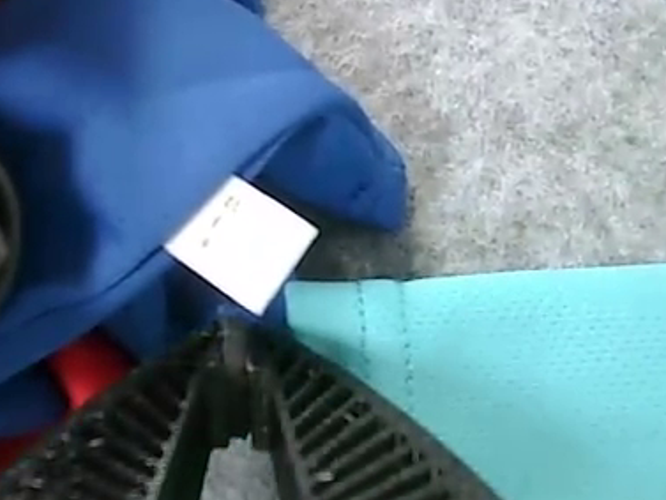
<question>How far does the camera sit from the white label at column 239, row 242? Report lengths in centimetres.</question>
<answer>10.8 cm</answer>
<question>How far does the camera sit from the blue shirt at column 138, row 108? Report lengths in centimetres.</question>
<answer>11.1 cm</answer>
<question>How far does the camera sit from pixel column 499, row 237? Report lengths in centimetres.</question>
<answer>14.8 cm</answer>
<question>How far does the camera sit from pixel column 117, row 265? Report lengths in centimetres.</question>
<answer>10.7 cm</answer>
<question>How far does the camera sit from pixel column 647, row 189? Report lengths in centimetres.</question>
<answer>15.0 cm</answer>
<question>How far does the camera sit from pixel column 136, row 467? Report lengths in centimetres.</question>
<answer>9.5 cm</answer>
